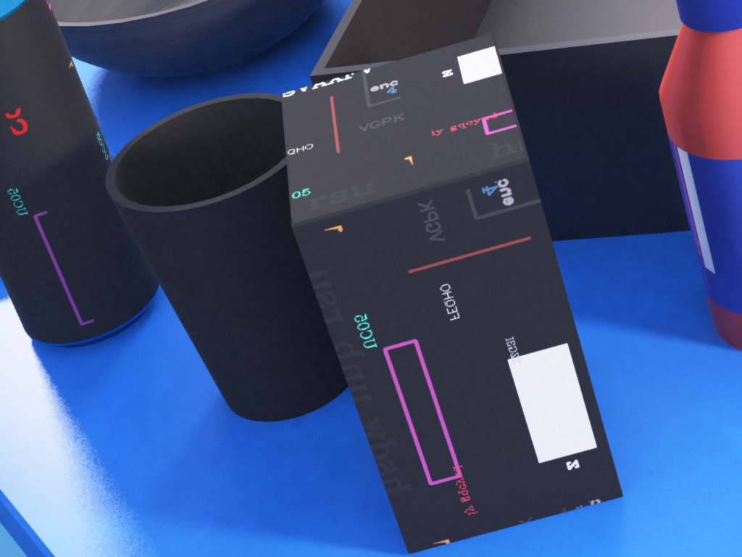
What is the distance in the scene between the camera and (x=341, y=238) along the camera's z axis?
1.845 ft

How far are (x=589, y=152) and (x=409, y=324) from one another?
0.157 metres

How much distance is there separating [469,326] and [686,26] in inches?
4.33

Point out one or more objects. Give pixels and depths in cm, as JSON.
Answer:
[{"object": "box", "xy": [445, 294], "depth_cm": 57.4}]

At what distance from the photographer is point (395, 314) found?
0.576 meters

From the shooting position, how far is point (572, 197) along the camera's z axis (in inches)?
28.50

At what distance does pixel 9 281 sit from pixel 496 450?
0.750 feet

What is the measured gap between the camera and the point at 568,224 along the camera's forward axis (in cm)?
73.1

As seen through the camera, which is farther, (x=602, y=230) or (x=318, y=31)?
(x=318, y=31)

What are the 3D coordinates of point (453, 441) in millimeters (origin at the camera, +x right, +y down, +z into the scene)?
(23, 46, 600)

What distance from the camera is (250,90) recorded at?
89.7 cm

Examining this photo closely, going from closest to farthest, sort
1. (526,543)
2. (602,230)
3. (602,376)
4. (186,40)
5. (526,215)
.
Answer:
(526,215), (526,543), (602,376), (602,230), (186,40)

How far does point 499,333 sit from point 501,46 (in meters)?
0.299

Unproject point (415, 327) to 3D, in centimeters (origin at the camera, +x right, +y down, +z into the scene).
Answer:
(1.2, 1.3, 57.9)

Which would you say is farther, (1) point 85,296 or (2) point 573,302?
(1) point 85,296

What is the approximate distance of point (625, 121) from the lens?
70.0cm

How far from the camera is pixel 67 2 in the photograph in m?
0.965

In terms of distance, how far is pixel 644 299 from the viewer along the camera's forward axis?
694mm
